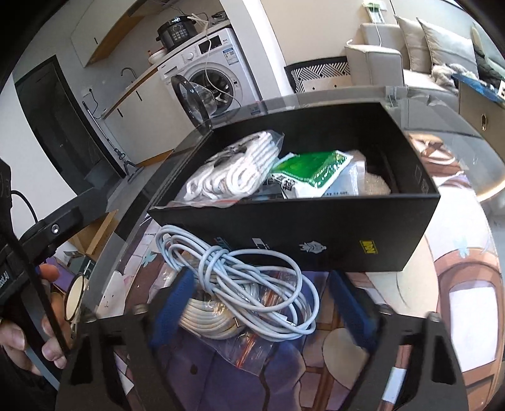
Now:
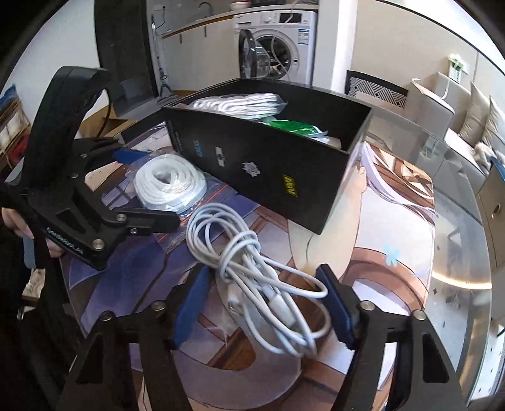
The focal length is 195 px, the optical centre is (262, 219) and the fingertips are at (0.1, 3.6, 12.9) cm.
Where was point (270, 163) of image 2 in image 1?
[339, 234]
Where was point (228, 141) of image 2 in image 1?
[268, 228]
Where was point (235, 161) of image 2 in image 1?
[282, 242]
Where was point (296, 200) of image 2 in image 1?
[376, 255]
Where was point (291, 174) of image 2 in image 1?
[369, 237]
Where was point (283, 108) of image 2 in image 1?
[282, 143]
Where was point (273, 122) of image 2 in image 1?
[284, 166]
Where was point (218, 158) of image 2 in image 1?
[259, 247]
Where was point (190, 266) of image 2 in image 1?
[296, 378]
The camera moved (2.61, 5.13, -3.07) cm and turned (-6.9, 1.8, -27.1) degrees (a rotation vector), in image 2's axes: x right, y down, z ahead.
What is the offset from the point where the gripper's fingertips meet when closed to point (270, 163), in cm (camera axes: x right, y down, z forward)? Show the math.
Match in image 1: (339, 234)
Lens distortion: small
With the camera's turn undone = (339, 234) rotated by (6.9, -1.8, 27.1) degrees = (322, 243)
Shift in y = 243 - 163 = 80 px
Pixels from centre = 243 - 219 = 24 px
Depth = (focal length · move down - pixels from centre · move ahead) / shift = (195 · 5.13 - 24 · (-3.07)) / 80 = (1000.35 - (-73.68)) / 80 = 1074.03 / 80 = 13.4 cm
Right of the camera = (x - centre x) · depth / focal length = (270 - 262) · 13.4 / 195 = 0.5 cm
Down from the camera = (y - centre y) · depth / focal length = (163 - 219) · 13.4 / 195 = -3.8 cm
From the fingertips = (right, down, depth) - fingertips = (0.5, -3.8, 13.4) - (0.1, 3.6, 12.9) = (0.4, -7.4, 0.5) cm
Between the fingers? no
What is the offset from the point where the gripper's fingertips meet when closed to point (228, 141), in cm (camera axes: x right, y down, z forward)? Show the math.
Match in image 1: (268, 228)
Lens distortion: too large to triangulate
Depth ≈ 13.4 cm
Right of the camera ≈ -2.5 cm
Down from the camera ≈ -5.8 cm
From the fingertips = (right, down, depth) - fingertips = (-2.5, -5.8, 13.4) - (0.1, 3.6, 12.9) = (-2.6, -9.4, 0.5) cm
Between the fingers? no
